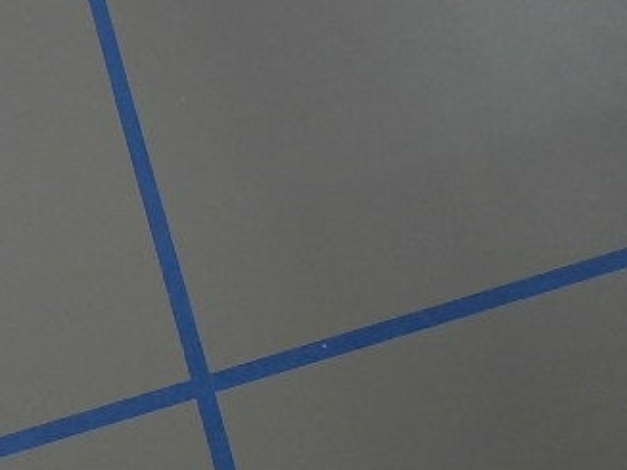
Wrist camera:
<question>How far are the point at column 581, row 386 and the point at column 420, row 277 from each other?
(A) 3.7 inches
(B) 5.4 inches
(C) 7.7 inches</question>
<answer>A</answer>
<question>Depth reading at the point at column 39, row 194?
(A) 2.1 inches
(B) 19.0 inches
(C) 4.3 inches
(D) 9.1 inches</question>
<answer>B</answer>
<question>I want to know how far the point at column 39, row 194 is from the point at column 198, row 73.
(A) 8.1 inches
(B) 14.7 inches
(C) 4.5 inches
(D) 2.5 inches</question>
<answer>C</answer>
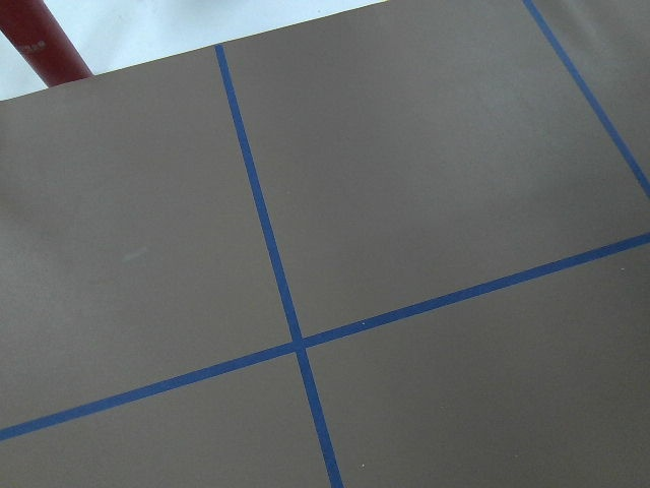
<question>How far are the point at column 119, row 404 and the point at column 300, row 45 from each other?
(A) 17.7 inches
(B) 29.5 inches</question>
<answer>A</answer>
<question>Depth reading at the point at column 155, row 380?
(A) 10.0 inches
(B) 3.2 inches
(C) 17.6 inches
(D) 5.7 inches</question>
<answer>C</answer>
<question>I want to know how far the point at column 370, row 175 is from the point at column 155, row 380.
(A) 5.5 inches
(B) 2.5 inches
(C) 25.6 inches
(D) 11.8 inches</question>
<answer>D</answer>
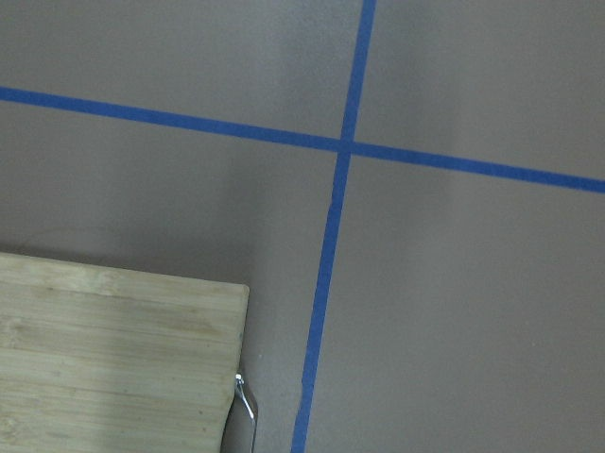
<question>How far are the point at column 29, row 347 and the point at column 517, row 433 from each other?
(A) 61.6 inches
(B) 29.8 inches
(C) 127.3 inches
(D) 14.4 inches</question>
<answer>D</answer>
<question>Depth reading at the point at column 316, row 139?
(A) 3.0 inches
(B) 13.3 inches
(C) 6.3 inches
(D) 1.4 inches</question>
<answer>B</answer>
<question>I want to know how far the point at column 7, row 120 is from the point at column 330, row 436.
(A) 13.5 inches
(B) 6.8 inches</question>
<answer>A</answer>
